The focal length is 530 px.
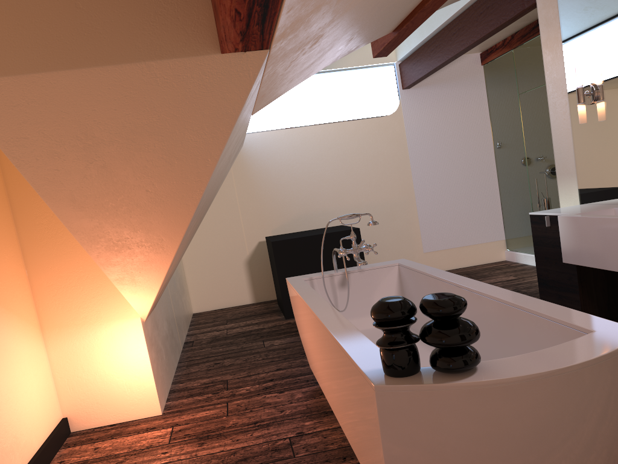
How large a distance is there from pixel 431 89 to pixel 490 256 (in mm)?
2150

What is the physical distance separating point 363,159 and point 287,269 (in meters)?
1.89

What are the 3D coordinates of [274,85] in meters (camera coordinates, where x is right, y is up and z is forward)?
(-0.14, 0.66, 2.10)

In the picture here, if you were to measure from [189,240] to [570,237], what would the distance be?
2.19 metres

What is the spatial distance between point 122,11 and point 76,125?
14.0 inches

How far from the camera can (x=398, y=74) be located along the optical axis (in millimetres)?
6263

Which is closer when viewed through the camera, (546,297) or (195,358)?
(546,297)

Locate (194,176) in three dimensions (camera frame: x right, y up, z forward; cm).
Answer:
(-40, 27, 187)

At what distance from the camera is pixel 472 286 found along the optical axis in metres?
2.40

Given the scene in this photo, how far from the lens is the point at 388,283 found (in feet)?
11.1

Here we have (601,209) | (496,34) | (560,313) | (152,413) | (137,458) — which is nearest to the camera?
(560,313)

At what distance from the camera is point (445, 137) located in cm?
639

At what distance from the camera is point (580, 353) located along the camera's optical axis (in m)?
1.40

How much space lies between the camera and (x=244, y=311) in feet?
19.2

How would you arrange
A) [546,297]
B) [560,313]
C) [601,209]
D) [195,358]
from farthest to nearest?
[195,358], [546,297], [601,209], [560,313]

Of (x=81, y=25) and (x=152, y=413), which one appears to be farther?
(x=152, y=413)

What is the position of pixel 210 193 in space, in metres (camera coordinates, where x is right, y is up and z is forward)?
(-0.47, 0.29, 2.59)

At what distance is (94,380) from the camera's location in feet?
10.2

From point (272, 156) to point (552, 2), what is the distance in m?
3.36

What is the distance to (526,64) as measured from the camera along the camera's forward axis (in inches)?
219

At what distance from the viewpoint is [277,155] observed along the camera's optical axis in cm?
611

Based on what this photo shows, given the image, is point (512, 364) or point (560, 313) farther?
point (560, 313)

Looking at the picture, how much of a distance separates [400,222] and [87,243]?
469cm
